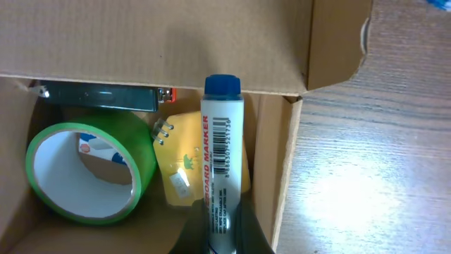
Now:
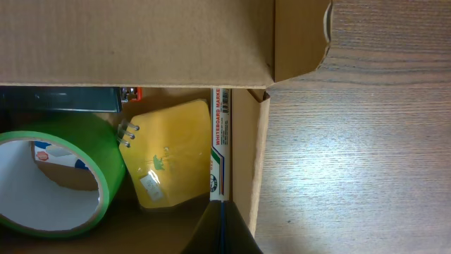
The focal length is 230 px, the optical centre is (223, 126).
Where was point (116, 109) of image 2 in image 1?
[153, 109]
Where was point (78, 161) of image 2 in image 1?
[116, 155]
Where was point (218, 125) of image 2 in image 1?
moved
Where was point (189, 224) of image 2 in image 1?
hidden
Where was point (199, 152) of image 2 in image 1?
hidden
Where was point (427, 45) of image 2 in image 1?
out of view
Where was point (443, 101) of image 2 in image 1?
out of view
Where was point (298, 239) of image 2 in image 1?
out of view
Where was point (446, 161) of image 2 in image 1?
out of view
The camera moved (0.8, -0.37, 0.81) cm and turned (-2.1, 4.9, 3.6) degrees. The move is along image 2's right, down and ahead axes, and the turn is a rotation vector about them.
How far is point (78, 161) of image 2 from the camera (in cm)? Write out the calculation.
Match in image 1: (116, 155)
Lens distortion: small
Without the rotation = (116, 155) rotated by (2.1, -4.9, -3.6) degrees = (93, 155)
Parallax in x = 93 - 78 = 15 px
Pixels from centre = 93 - 223 = -130 px
Depth = (focal length * move right - pixels from centre * move ahead) / parallax = (230 * 0.8 - (-130) * 0.81) / 15 = (184 - (-105.3)) / 15 = 289.3 / 15 = 19.3 cm
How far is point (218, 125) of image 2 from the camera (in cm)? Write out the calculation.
Match in image 1: it moved, so can't triangulate
Depth ≈ 16.8 cm
